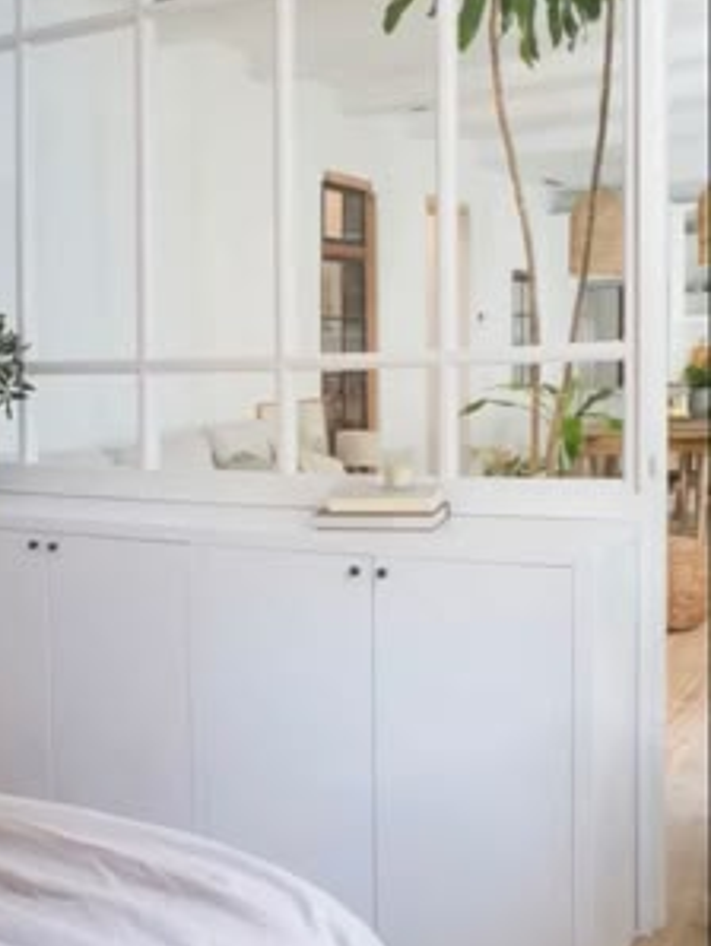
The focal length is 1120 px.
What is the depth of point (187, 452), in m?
4.520
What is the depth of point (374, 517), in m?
2.332
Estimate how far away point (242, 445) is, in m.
4.395
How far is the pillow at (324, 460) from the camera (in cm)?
343.0
